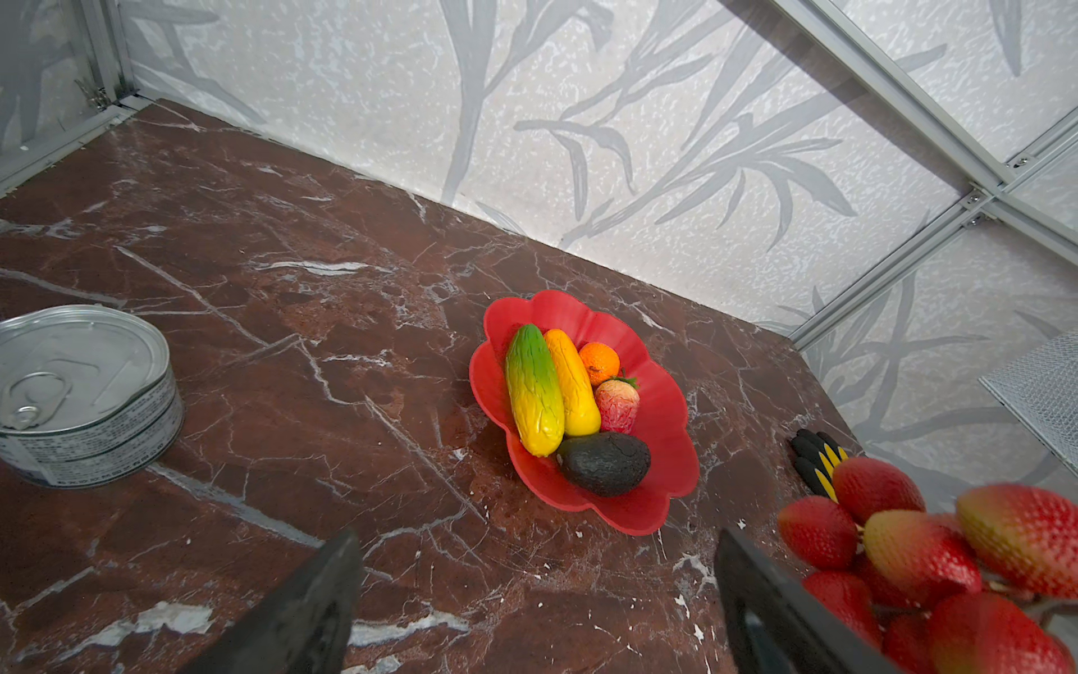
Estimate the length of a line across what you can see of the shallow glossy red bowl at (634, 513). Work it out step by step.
True size ≈ 24.6 cm
Edges: (493, 302), (667, 513)
Size in the image = √((667 − 493)² + (513 − 302)²) = 273 px
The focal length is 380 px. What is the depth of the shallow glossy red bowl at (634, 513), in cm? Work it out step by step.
Depth = focal length × true size / size in the image = 380 × 24.6 / 273 = 34.2 cm
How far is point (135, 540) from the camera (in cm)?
21.2
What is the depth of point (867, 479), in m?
0.203
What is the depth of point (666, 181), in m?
0.602
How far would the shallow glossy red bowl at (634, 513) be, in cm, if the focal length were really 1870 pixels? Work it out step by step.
Depth = focal length × true size / size in the image = 1870 × 24.6 / 273 = 168.5 cm
